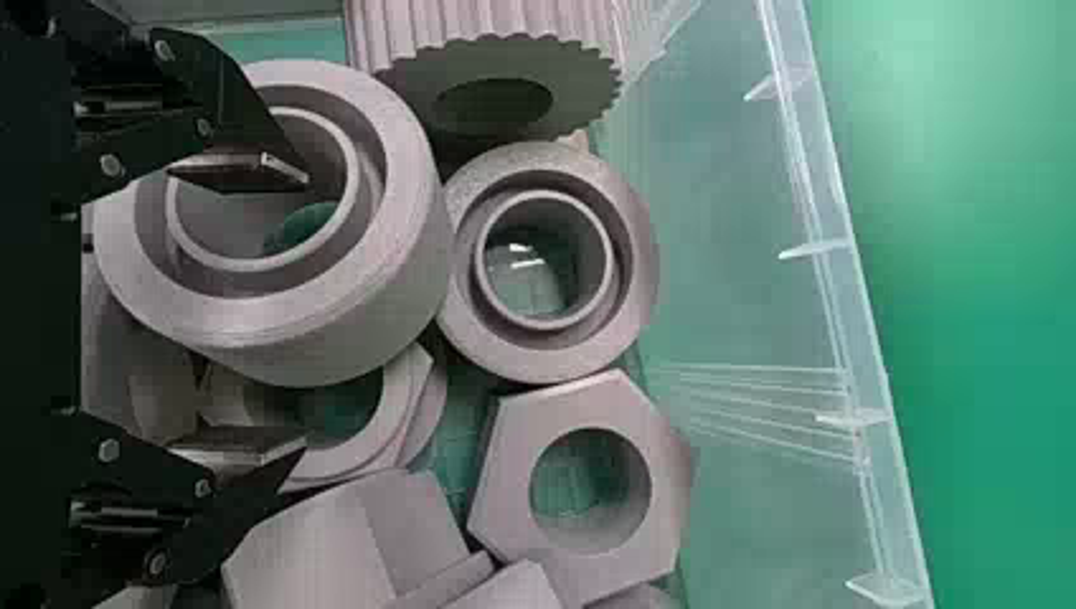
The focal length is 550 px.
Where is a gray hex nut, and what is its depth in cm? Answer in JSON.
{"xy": [610, 551], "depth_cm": 21.3}
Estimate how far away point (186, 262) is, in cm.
15.9
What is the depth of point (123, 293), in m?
0.15
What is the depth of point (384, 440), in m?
0.20
